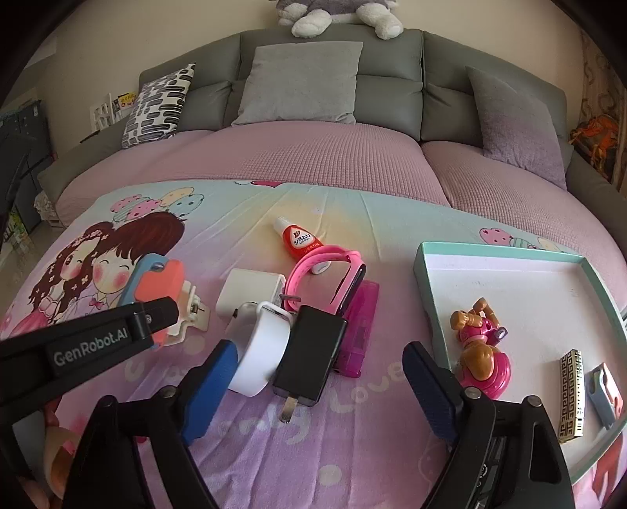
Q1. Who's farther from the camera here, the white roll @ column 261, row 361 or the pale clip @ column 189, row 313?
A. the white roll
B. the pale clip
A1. B

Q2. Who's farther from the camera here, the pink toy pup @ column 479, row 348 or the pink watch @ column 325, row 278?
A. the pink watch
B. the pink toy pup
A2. A

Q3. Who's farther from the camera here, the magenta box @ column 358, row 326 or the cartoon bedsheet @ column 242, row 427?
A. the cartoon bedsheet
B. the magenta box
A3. B

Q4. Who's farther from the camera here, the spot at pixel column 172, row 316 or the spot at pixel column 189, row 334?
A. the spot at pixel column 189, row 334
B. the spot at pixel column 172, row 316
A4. A

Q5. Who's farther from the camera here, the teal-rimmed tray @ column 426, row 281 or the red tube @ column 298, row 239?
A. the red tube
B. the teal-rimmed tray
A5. A

